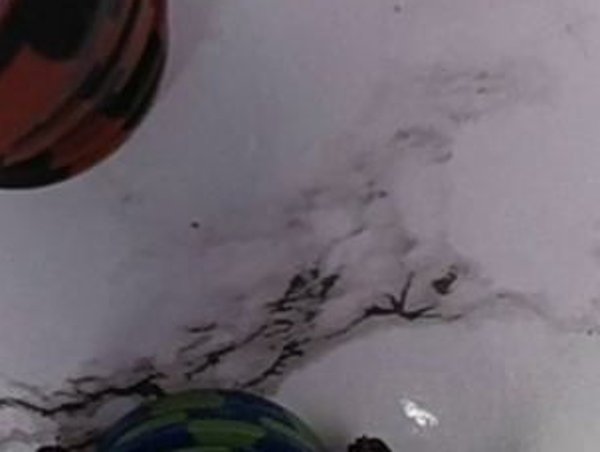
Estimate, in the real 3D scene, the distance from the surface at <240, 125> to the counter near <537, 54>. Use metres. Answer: 0.047 m
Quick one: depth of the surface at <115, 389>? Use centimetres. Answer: 9.7 cm
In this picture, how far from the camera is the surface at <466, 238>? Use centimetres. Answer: 10.1 cm
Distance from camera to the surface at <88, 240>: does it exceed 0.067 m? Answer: yes
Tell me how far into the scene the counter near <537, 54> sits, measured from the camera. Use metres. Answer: 0.099 m
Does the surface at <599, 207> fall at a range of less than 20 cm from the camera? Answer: yes
